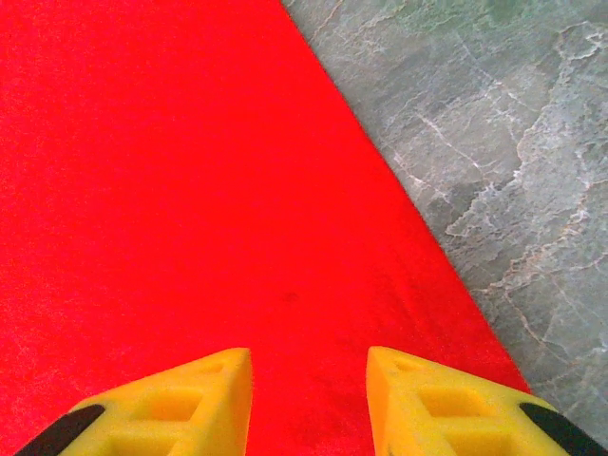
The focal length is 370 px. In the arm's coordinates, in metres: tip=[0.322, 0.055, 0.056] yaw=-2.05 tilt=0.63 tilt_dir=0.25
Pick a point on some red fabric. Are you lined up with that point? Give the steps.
Red fabric: at (201, 203)
Spot straight below the gripper: (358, 326)
Offset right in the image ≈ -0.067 m
Offset up in the image ≈ 0.044 m
Image right, in the arm's axes = (cos(yaw), sin(yaw)) = (cos(-2.05), sin(-2.05)) = (-0.461, -0.887)
Image up, in the arm's axes = (-sin(yaw), cos(yaw)) = (0.887, -0.461)
Move = offset right × image right + offset up × image up = -0.067 × (-0.461, -0.887) + 0.044 × (0.887, -0.461) = (0.070, 0.039) m
New position = tip + move = (0.322, 0.055) + (0.070, 0.039) = (0.392, 0.094) m
Length of the move = √(0.070² + 0.039²) = 0.080 m
Lined up (within 0.02 m)? 0.080 ≥ 0.02, so no
